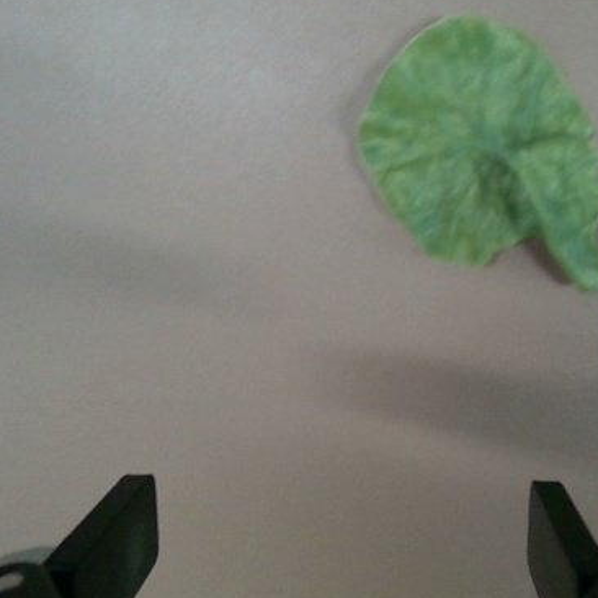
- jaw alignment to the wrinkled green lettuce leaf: right: 0.056 meters; up: 0.106 meters
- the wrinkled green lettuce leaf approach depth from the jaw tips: 0.153 meters
